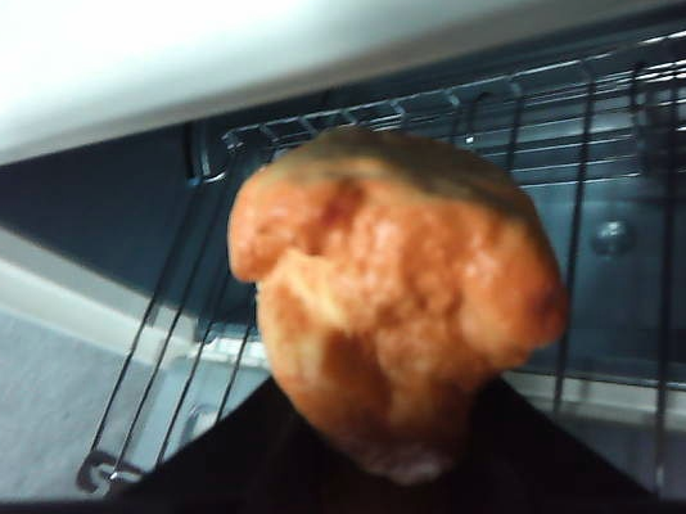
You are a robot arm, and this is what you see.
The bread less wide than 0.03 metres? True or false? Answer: false
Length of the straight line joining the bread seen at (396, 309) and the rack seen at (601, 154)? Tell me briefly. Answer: Approximately 0.174 metres.
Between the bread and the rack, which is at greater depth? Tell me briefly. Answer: The rack is deeper.
